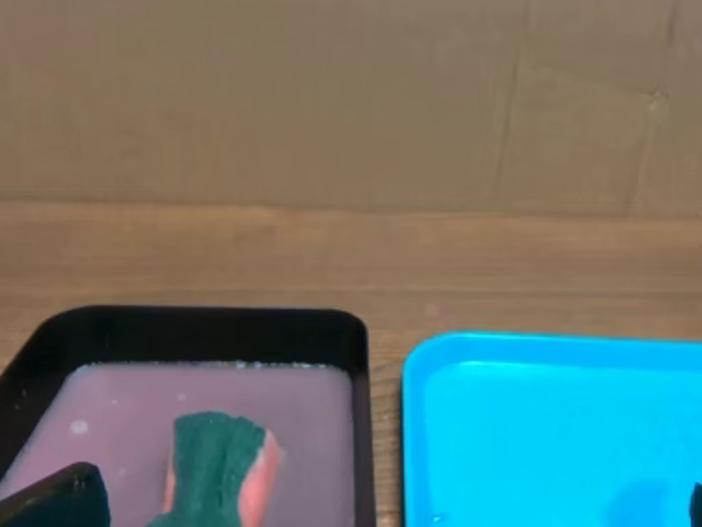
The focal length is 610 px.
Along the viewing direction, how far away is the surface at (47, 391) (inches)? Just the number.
13.9
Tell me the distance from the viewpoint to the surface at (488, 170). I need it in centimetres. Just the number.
60.1
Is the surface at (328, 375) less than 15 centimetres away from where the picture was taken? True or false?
false
